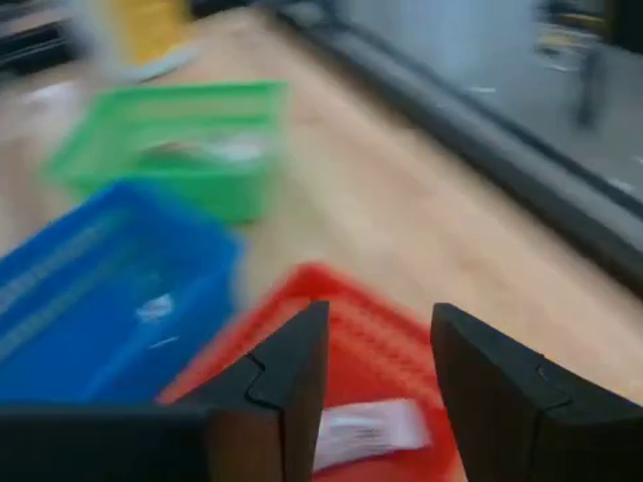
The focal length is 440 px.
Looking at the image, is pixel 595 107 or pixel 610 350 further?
pixel 595 107

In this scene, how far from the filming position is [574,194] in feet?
0.948

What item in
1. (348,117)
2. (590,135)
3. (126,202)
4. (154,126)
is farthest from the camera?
(590,135)

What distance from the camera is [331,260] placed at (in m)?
0.297

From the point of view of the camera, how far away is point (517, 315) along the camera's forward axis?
255 millimetres

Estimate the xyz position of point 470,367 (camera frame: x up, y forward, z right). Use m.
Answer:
(-0.023, 0.078, 0.027)

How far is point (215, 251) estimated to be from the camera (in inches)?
10.45

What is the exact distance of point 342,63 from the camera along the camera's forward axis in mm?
448

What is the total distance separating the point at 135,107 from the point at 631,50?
2271 mm

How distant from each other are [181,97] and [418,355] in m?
0.273

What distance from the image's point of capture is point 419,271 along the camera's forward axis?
28.3cm

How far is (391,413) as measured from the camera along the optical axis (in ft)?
0.685

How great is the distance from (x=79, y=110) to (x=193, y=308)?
0.336m

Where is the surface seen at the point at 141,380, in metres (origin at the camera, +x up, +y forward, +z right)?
(-0.070, 0.220, -0.089)

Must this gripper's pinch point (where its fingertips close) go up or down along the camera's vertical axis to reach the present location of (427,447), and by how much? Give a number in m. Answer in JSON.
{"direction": "down", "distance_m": 0.077}

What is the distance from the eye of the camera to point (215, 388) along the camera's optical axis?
2.53 inches

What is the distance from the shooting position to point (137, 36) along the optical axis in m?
0.447

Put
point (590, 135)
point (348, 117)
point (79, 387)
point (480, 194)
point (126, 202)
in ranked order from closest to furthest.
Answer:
1. point (79, 387)
2. point (126, 202)
3. point (480, 194)
4. point (348, 117)
5. point (590, 135)

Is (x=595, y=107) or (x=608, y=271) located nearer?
(x=608, y=271)

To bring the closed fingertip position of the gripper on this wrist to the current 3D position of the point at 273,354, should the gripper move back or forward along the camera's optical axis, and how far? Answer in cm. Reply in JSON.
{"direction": "back", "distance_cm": 3.2}

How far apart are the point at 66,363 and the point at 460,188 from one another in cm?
28.7

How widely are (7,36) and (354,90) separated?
43.2 centimetres

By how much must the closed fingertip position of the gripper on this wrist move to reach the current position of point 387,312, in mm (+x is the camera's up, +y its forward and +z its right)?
(-15, 100, 15)

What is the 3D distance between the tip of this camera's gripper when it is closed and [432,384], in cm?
12.4

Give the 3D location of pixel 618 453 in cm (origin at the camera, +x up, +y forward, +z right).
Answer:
(-2.1, 4.2, 3.0)

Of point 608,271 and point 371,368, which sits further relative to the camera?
point 608,271

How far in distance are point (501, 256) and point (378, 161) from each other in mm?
128
